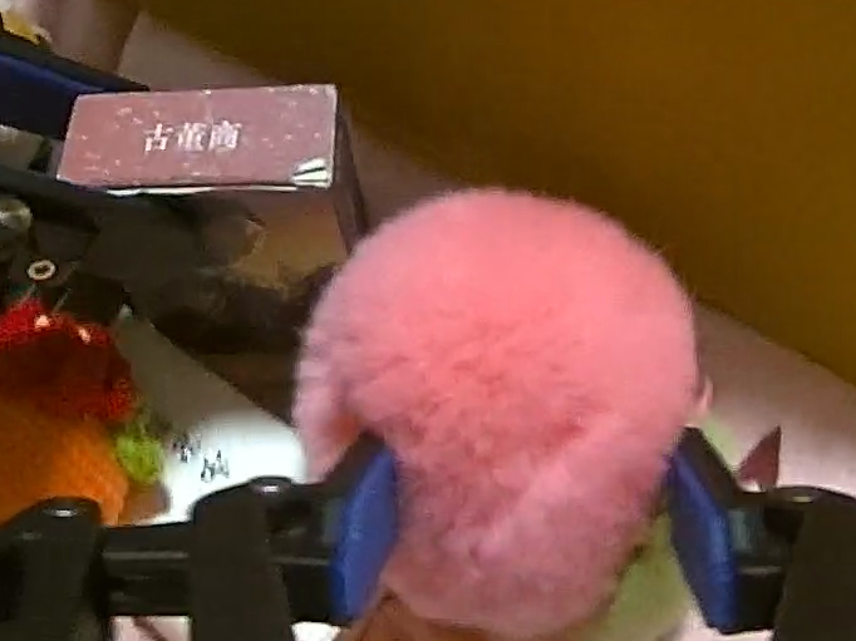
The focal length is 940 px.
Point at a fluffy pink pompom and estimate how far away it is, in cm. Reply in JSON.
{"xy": [500, 334], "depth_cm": 12.8}
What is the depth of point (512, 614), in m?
0.127
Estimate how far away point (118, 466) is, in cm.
18.0
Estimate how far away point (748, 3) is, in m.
0.152
